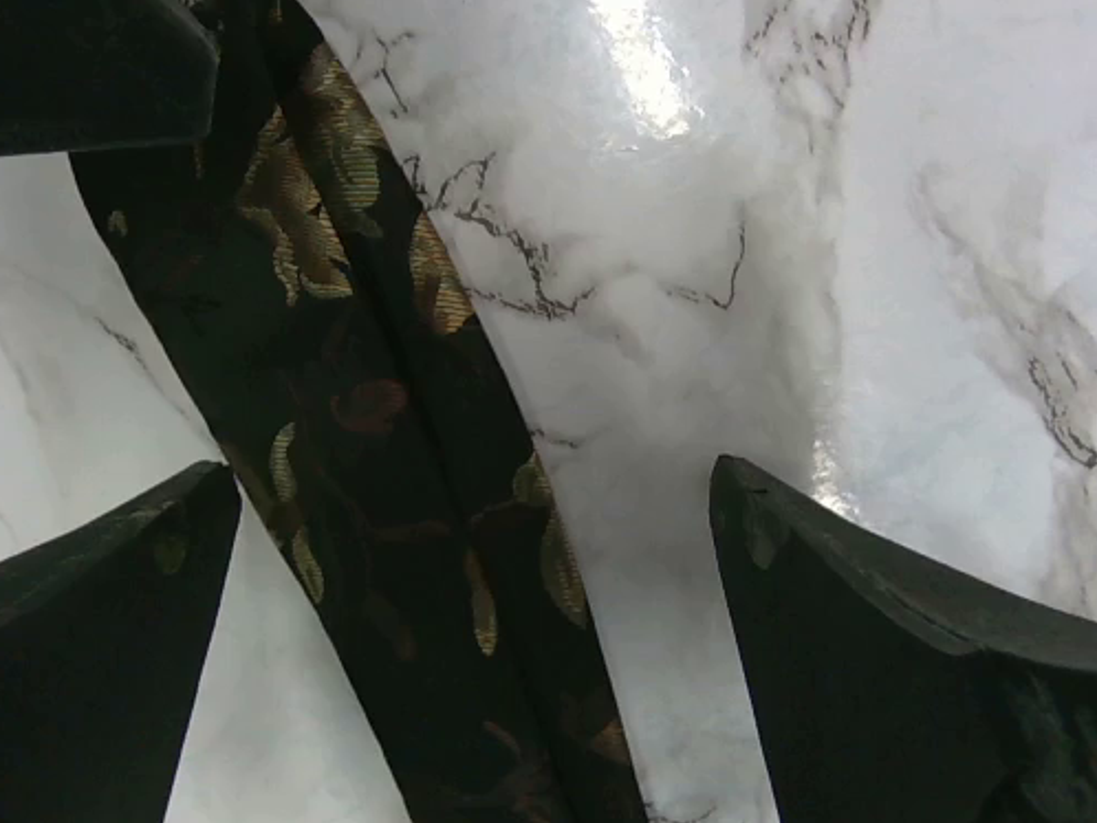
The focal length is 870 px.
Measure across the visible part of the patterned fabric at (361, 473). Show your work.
Physical size ≈ 5.0 cm
Endpoints: (267, 523), (509, 396)
Size in pixels = √((509 - 267)² + (523 - 396)²) = 273 px
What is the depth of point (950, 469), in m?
0.147
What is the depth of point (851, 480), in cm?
15.0
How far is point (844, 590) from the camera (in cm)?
9.2
